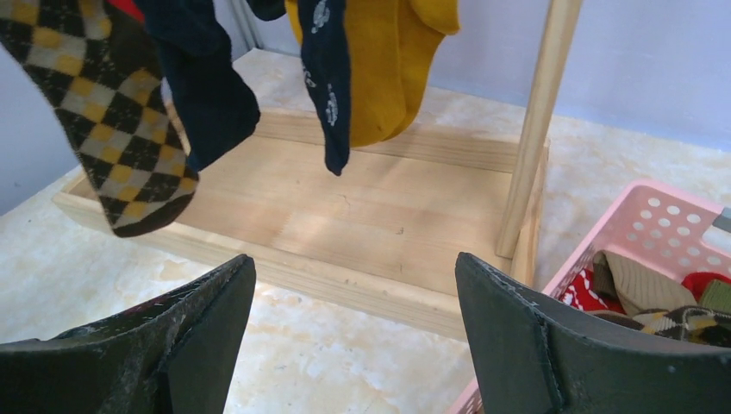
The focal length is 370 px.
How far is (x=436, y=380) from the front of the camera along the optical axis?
0.316 metres

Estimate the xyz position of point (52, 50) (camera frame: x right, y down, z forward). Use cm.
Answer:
(-18.5, -9.4, 21.7)

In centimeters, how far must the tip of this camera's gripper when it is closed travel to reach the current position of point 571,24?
19.4

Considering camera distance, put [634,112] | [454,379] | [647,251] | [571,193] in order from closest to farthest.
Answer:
[454,379] → [647,251] → [571,193] → [634,112]

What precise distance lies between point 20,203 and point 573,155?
2.779 feet

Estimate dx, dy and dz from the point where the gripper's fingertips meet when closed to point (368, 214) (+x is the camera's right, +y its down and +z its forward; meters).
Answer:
(0.007, -0.015, 0.293)

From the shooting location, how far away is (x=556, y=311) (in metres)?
0.089

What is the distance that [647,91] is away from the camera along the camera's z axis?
461 mm

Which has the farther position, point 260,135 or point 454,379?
point 260,135

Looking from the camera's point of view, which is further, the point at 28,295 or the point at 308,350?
the point at 28,295

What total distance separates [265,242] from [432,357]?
0.739 ft

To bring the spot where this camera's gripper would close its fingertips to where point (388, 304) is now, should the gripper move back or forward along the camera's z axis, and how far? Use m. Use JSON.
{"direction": "forward", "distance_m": 0.186}

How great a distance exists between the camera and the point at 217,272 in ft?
0.388

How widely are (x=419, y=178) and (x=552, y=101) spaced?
22.7 centimetres

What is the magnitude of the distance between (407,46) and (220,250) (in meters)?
0.272

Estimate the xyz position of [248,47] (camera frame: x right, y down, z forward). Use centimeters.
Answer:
(-26.3, -36.3, 83.2)

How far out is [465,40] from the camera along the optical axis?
1.803 feet

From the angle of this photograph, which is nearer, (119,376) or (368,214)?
(119,376)

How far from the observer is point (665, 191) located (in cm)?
31.2

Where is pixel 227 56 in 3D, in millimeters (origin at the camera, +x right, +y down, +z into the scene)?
(-86, -95, 230)

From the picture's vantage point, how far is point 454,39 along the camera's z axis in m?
0.556

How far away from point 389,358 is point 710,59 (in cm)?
47.6

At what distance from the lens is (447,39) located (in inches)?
22.05

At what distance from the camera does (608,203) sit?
0.413m

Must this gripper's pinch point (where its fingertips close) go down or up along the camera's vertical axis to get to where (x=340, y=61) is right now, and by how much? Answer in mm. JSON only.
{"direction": "up", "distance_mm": 108}

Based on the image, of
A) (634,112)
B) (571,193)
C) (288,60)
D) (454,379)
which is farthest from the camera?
(288,60)

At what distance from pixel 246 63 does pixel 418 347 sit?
0.669m
